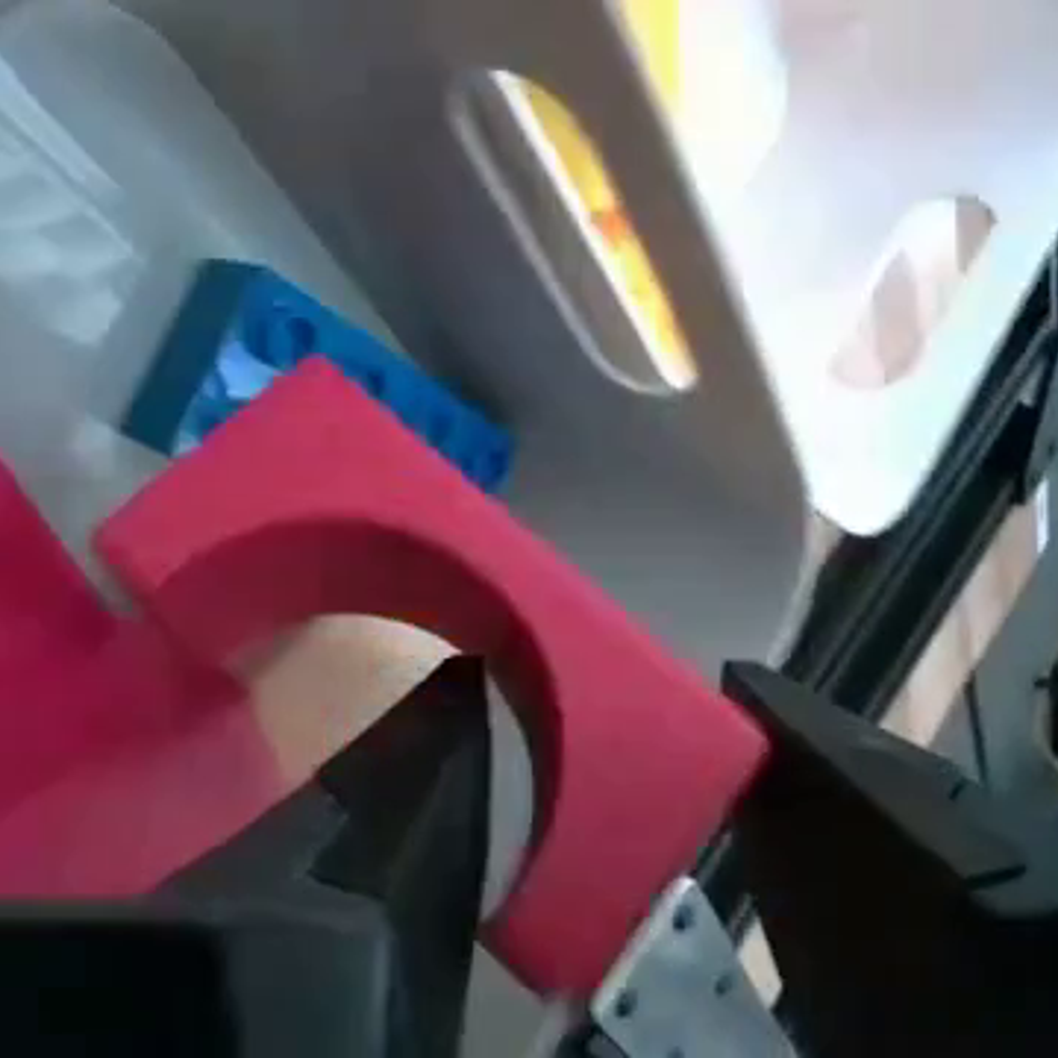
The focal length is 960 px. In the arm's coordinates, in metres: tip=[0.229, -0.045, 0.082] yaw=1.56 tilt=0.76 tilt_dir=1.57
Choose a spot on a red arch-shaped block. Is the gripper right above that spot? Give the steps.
Red arch-shaped block: pixel (392, 559)
Going straight down, the gripper lands at: (246, 515)
Offset right in the picture: about -0.023 m (measured parallel to the ground, though from here the point appears right of the landing spot)
Offset up in the picture: about 0.021 m (measured parallel to the ground, though from here the point appears below the landing spot)
Picture right, in the arm's axes = (cos(yaw), sin(yaw)) = (cos(1.56), sin(1.56)) = (0.011, 1.000)
Picture up, in the arm's axes = (-sin(yaw), cos(yaw)) = (-1.000, 0.011)
Move = offset right * picture right + offset up * picture up = -0.023 * (0.011, 1.000) + 0.021 * (-1.000, 0.011) = (-0.021, -0.023) m
Target = tip + move = (0.229, -0.045) + (-0.021, -0.023) = (0.208, -0.068) m
Length of the move = sqrt((-0.021)^2 + (-0.023)^2) = 0.031 m
Lined up (within 0.02 m)? 0.031 >= 0.02, so no
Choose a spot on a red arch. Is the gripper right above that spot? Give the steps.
Red arch: pixel (595, 839)
Going straight down, the gripper lands at: (246, 515)
Offset right in the picture: about -0.023 m (measured parallel to the ground, though from here the point appears right of the landing spot)
Offset up in the picture: about 0.003 m
Picture right, in the arm's axes = (cos(yaw), sin(yaw)) = (cos(1.56), sin(1.56)) = (0.011, 1.000)
Picture up, in the arm's axes = (-sin(yaw), cos(yaw)) = (-1.000, 0.011)
Move = offset right * picture right + offset up * picture up = -0.023 * (0.011, 1.000) + 0.003 * (-1.000, 0.011) = (-0.003, -0.023) m
Target = tip + move = (0.229, -0.045) + (-0.003, -0.023) = (0.226, -0.068) m
Length of the move = sqrt((-0.003)^2 + (-0.023)^2) = 0.023 m
Lined up (within 0.02 m)? 0.023 >= 0.02, so no
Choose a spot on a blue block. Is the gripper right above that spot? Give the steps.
Blue block: pixel (224, 318)
Going straight down, the gripper lands at: (246, 515)
Offset right in the picture: about -0.007 m
Offset up in the picture: about 0.037 m
Picture right, in the arm's axes = (cos(yaw), sin(yaw)) = (cos(1.56), sin(1.56)) = (0.011, 1.000)
Picture up, in the arm's axes = (-sin(yaw), cos(yaw)) = (-1.000, 0.011)
Move = offset right * picture right + offset up * picture up = -0.007 * (0.011, 1.000) + 0.037 * (-1.000, 0.011) = (-0.037, -0.007) m
Target = tip + move = (0.229, -0.045) + (-0.037, -0.007) = (0.192, -0.052) m
Length of the move = sqrt((-0.037)^2 + (-0.007)^2) = 0.038 m
Lined up (within 0.02 m)? 0.038 >= 0.02, so no
